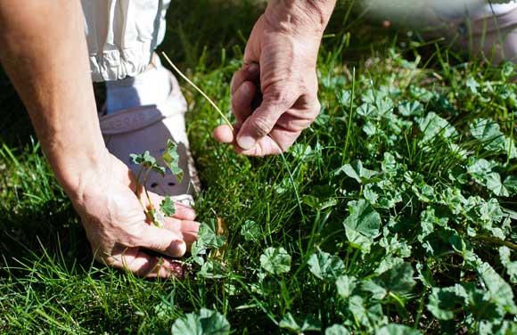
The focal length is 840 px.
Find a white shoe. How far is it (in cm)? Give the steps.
Pixel: (149, 127)
Edges: (129, 77), (184, 202)
Size in pixels = √((184 − 129)² + (202 − 77)²) = 137 px
Real size ≈ 17.0 cm
Distance = focal length × real size ÷ size in pixels = 840 × 17.0 ÷ 137 = 104.2 cm
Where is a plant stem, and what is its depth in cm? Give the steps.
Pixel: (349, 116)
Edges: (343, 164), (355, 68)
Size in pixels = √((355 − 343)² + (164 − 68)²) = 97 px
Real size ≈ 10.6 cm
Distance = focal length × real size ÷ size in pixels = 840 × 10.6 ÷ 97 = 91.8 cm
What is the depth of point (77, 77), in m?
0.769
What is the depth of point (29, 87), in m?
0.748
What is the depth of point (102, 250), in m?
0.872
